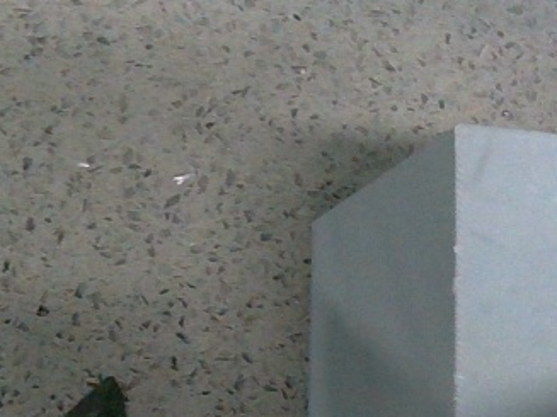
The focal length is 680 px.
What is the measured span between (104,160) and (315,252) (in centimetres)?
5.4

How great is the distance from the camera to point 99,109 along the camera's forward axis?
16.4 centimetres

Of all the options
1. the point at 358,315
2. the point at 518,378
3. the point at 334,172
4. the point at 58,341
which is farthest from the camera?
the point at 334,172

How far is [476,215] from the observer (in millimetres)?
91

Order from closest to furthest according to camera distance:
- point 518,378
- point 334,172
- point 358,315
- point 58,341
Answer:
point 518,378 → point 358,315 → point 58,341 → point 334,172

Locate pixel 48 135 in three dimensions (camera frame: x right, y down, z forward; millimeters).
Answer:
(-54, -17, 160)

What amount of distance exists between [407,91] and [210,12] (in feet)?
0.179

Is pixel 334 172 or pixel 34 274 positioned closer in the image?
pixel 34 274

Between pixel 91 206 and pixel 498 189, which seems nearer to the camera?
pixel 498 189

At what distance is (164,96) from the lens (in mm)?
168

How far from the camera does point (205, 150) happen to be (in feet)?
0.549

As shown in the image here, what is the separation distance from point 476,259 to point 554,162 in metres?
0.018

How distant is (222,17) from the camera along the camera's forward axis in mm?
176

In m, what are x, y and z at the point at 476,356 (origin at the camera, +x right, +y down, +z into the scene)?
(0.026, 0.019, 0.087)

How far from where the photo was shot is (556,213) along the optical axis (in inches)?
3.65

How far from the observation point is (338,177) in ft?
0.568

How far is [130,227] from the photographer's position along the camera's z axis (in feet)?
0.523

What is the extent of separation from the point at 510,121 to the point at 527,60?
0.019 m

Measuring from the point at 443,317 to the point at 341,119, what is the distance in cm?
9.3

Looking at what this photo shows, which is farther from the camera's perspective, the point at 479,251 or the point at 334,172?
the point at 334,172

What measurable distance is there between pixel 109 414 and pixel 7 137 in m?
0.091

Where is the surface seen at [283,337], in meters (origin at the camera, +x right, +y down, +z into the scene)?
(0.001, 0.031, 0.162)

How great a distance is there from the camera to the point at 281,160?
171 mm
